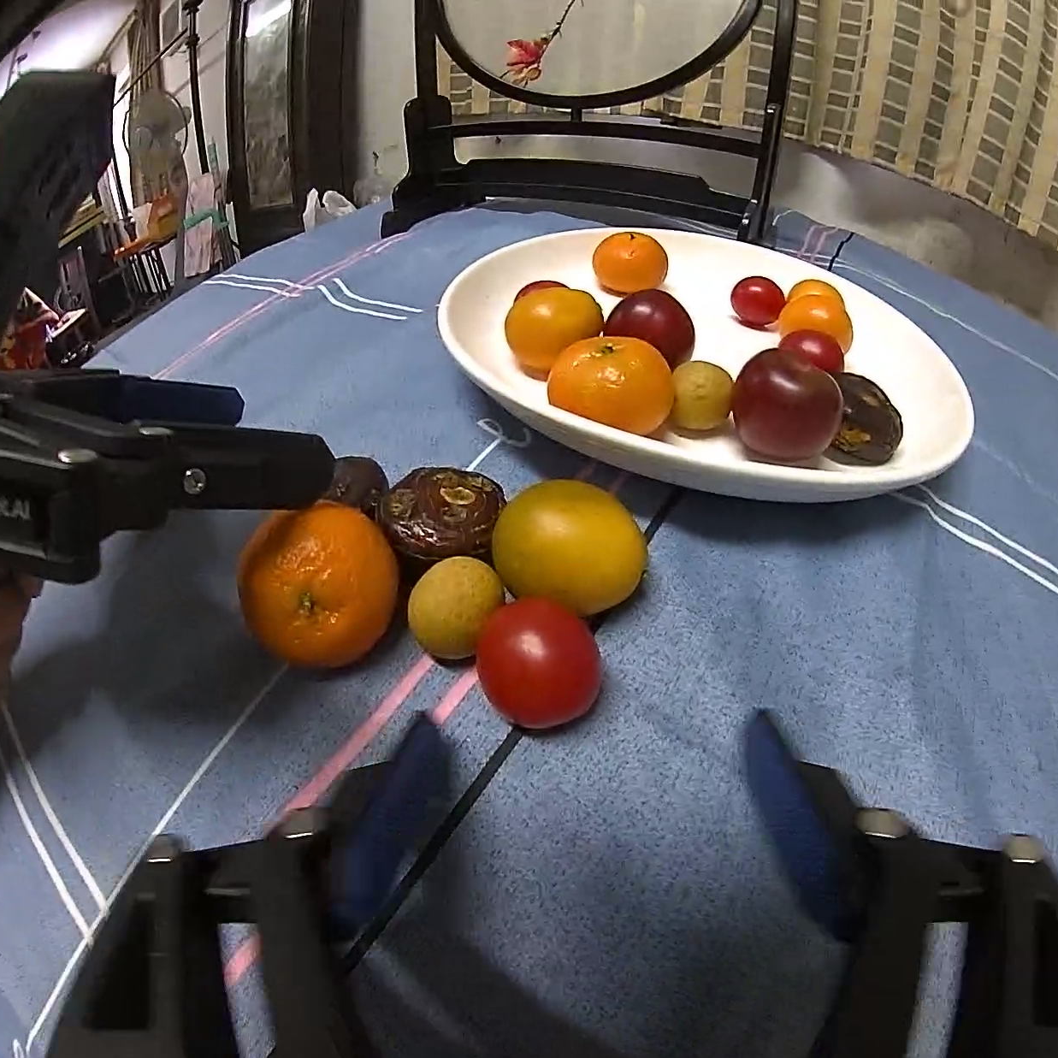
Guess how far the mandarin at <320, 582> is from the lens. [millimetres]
Along the camera's viewing axis, the mandarin at <320, 582> is 113mm out.

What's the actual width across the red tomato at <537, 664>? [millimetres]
The estimated width of the red tomato at <537, 664> is 28mm.

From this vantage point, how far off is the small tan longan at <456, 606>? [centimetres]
The distance between the lens and the small tan longan at <456, 606> is 12.8cm.

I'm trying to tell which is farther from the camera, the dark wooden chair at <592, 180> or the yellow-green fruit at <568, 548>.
Of the two, the dark wooden chair at <592, 180> and the yellow-green fruit at <568, 548>, the farther is the dark wooden chair.

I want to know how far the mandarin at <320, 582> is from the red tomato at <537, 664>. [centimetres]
The direct distance between the mandarin at <320, 582> and the red tomato at <537, 664> works out to 5.5cm.

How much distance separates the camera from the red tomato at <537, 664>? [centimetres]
The z-distance from the camera to the red tomato at <537, 664> is 11.5cm.

